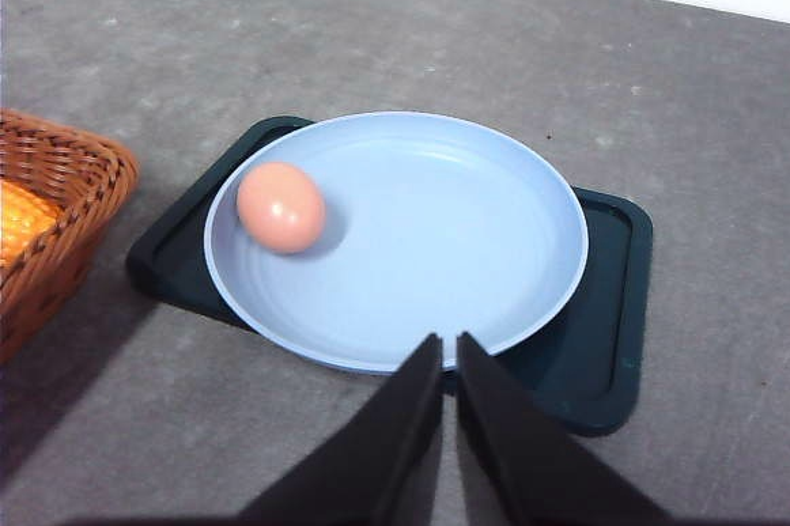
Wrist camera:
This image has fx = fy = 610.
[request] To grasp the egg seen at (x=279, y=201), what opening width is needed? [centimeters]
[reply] Approx. 4.2 centimeters
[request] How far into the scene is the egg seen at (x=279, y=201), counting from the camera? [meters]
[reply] Approx. 0.307 meters
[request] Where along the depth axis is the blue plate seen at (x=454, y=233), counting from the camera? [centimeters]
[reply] Approx. 34.8 centimeters
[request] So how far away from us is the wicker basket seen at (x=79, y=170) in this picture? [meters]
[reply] Approx. 0.306 meters
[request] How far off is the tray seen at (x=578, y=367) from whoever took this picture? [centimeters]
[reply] Approx. 29.4 centimeters
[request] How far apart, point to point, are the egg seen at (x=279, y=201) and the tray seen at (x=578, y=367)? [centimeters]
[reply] Approx. 16.7 centimeters
